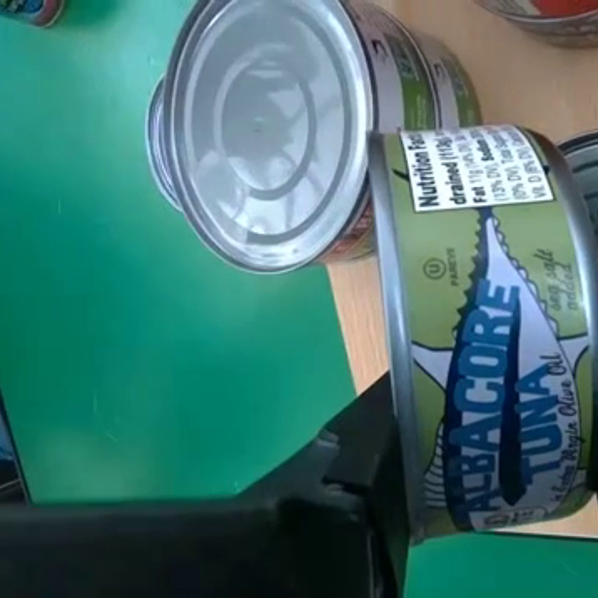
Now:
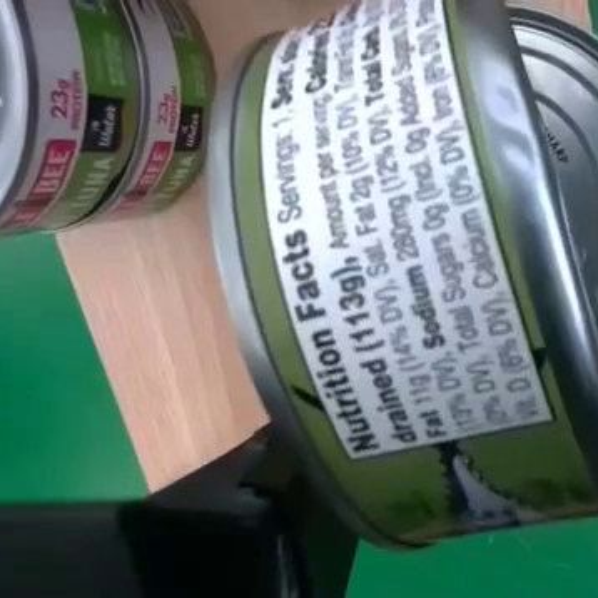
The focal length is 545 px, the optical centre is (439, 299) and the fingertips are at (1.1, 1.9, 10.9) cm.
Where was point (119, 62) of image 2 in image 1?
[424, 118]
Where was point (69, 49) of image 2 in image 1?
[396, 112]
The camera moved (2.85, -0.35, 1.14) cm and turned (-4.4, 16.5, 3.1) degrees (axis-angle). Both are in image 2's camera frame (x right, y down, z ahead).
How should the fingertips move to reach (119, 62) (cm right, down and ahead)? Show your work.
Same point in image 1: (424, 118)
Lens distortion: small
Corrected for the turn = (424, 118) rotated by (4.4, -16.5, -3.1) degrees = (246, 64)
Shift in x = 246 − 119 = 127 px
Pixels from centre = 246 − 439 = -193 px
Depth = (focal length × move right − pixels from centre × move ahead) ÷ shift = (545 × 2.85 − (-193) × 1.14) ÷ 127 = (1553.25 − (-220.02)) ÷ 127 = 1773.27 ÷ 127 = 14.0 cm
Right of the camera ≈ -8.4 cm
Down from the camera ≈ -6.1 cm
Offset = (right, down, depth) − fingertips = (-8.4, -6.1, 14.0) − (1.1, 1.9, 10.9) = (-9.5, -8.0, 3.1) cm
Would closing now pinch that exact spot? no
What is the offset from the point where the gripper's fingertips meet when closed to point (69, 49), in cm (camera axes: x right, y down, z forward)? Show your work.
Same point in image 1: (396, 112)
Lens distortion: small
Corrected for the turn = (396, 112) rotated by (4.4, -16.5, -3.1) degrees = (213, 55)
Shift in x = 213 − 69 = 144 px
Pixels from centre = 213 − 439 = -226 px
Depth = (focal length × move right − pixels from centre × move ahead) ÷ shift = (545 × 2.85 − (-226) × 1.14) ÷ 144 = (1553.25 − (-257.64)) ÷ 144 = 1810.89 ÷ 144 = 12.6 cm
Right of the camera ≈ -8.7 cm
Down from the camera ≈ -5.9 cm
Offset = (right, down, depth) − fingertips = (-8.7, -5.9, 12.6) − (1.1, 1.9, 10.9) = (-9.8, -7.8, 1.7) cm
Would closing now pinch that exact spot? no
